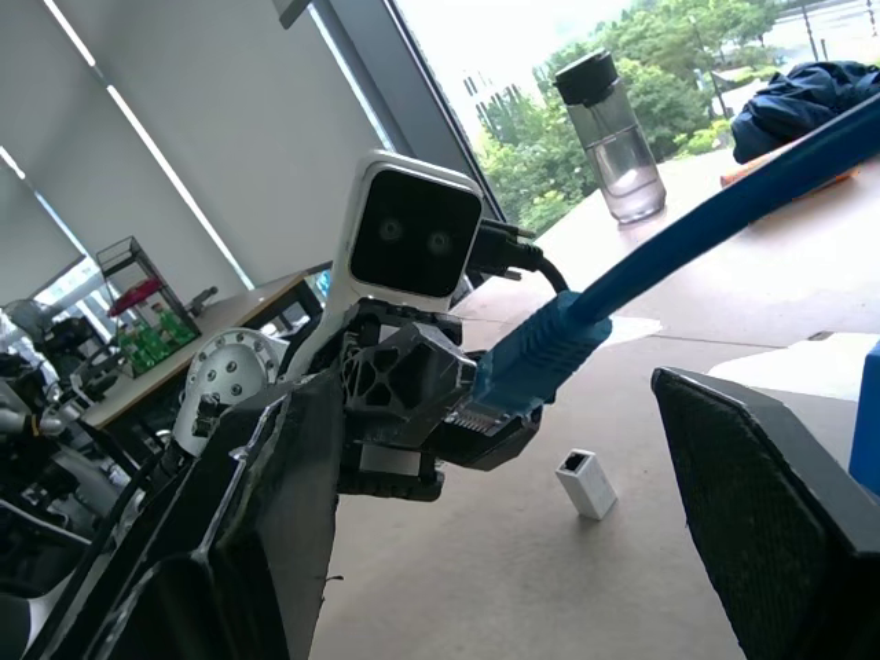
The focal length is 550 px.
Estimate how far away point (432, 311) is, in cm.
21.1
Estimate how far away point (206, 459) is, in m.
0.067
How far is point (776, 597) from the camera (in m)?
0.066
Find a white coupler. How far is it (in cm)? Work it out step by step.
Position in the image: (587, 484)
Endpoints: (569, 454), (605, 515)
Apparent size = √((605 − 569)² + (515 − 454)²) = 71 px
Physical size ≈ 3.7 cm
Depth = focal length × physical size / apparent size = 550 × 3.7 / 71 = 28.7 cm
